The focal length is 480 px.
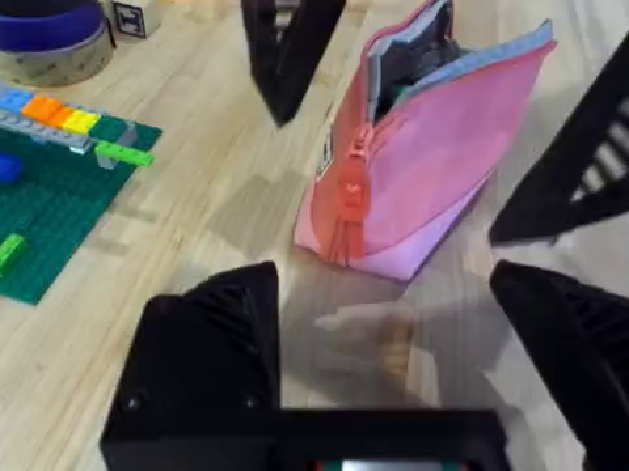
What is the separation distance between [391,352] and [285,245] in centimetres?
9.0

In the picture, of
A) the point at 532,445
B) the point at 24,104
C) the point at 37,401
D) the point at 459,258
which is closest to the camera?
the point at 37,401

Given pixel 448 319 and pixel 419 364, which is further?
pixel 448 319

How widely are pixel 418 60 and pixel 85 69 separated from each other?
0.865 feet

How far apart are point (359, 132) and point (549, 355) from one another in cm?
11.8

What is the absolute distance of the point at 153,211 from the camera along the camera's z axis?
0.301m

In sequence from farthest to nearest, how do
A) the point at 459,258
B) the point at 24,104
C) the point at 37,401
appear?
the point at 459,258 → the point at 24,104 → the point at 37,401

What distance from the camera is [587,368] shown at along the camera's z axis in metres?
0.155

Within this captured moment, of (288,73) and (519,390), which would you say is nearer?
(288,73)

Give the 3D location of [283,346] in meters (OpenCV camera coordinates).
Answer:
(-0.017, 0.059, 0.252)

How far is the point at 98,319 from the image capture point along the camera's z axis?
247 mm

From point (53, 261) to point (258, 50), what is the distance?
0.174 metres

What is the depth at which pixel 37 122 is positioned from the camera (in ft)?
0.846

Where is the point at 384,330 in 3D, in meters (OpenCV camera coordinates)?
(0.038, 0.053, 0.267)

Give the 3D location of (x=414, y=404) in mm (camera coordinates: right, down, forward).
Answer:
(50, 85, 242)

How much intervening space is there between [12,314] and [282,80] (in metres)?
0.188

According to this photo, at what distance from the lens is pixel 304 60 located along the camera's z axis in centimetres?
18.7

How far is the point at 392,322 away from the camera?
27.1cm

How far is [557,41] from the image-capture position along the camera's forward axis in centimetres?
51.7

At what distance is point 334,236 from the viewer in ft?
0.835

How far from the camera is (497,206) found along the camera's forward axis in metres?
0.344

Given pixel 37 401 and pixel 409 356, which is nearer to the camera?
pixel 37 401

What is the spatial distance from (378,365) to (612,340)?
115 mm
